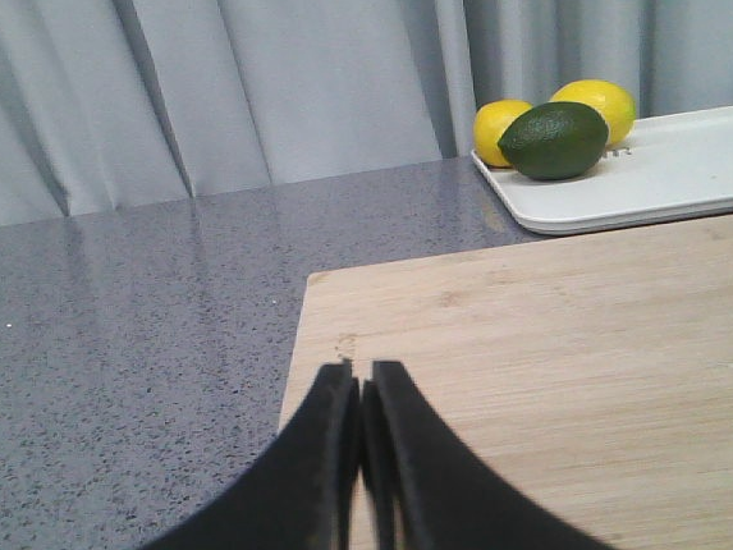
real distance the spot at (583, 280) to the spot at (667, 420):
12cm.
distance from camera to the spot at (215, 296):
42cm.
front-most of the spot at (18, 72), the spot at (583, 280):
The spot at (583, 280).
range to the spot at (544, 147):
50cm.
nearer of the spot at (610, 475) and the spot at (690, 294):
The spot at (610, 475).
